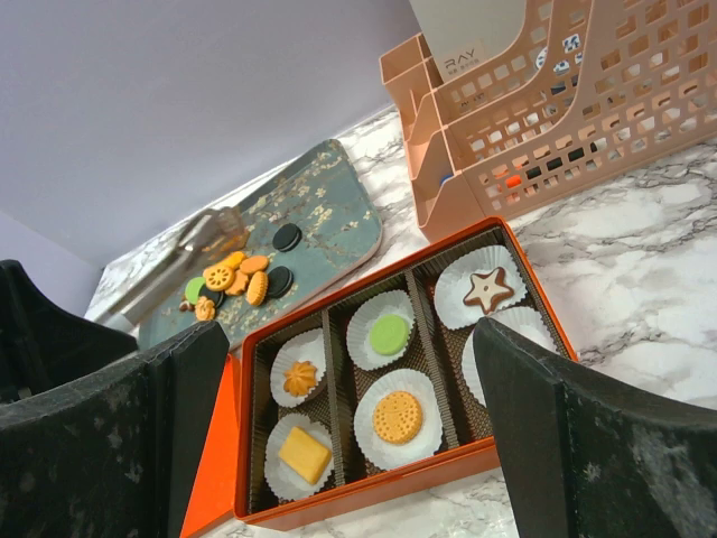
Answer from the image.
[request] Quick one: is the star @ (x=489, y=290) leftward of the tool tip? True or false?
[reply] false
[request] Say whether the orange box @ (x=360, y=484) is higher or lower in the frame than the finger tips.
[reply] In the frame, the orange box @ (x=360, y=484) appears lower than the finger tips.
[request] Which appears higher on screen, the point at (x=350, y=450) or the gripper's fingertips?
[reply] The gripper's fingertips are higher in the picture.
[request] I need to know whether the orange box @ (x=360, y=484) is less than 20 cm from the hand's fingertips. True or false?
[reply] false
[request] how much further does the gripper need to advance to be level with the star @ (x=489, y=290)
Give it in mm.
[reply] Something like 180 mm.
